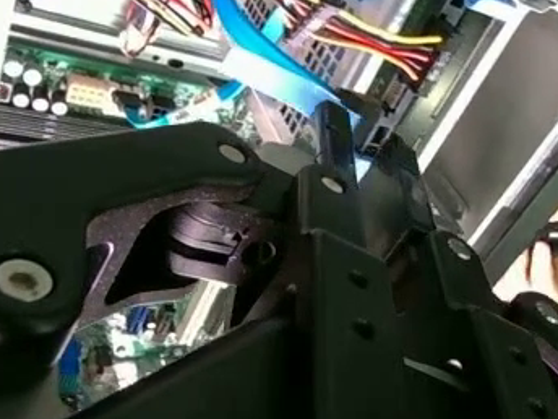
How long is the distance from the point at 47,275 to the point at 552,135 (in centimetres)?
21.9

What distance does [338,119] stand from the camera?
154mm

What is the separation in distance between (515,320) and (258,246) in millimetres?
50

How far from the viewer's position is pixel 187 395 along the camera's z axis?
0.07m

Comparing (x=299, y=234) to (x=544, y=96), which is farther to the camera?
(x=544, y=96)

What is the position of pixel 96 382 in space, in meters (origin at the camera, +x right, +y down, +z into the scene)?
(-0.132, 0.126, 0.475)

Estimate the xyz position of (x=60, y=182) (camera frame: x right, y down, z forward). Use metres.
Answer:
(-0.029, -0.004, 0.087)

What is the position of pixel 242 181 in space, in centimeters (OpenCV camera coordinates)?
(-0.6, -0.5, 10.9)

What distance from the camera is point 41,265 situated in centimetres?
7.4

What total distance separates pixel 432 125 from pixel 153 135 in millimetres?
160

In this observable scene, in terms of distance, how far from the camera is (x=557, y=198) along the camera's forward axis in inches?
10.25

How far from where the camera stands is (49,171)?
0.09 m

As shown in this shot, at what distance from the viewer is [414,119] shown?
236 mm

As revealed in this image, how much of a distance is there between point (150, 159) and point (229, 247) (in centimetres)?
2.2

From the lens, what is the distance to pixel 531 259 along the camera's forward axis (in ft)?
1.72

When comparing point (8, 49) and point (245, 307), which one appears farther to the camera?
point (8, 49)

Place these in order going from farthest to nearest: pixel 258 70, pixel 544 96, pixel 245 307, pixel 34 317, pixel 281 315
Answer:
pixel 544 96 > pixel 258 70 > pixel 245 307 > pixel 281 315 > pixel 34 317

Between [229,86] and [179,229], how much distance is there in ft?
0.69

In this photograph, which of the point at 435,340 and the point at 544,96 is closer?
the point at 435,340

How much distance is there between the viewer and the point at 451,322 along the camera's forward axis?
0.10 m

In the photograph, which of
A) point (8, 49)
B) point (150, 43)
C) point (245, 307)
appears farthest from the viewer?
point (150, 43)

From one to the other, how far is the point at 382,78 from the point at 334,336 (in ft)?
0.54

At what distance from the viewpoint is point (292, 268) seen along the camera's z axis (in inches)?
3.95
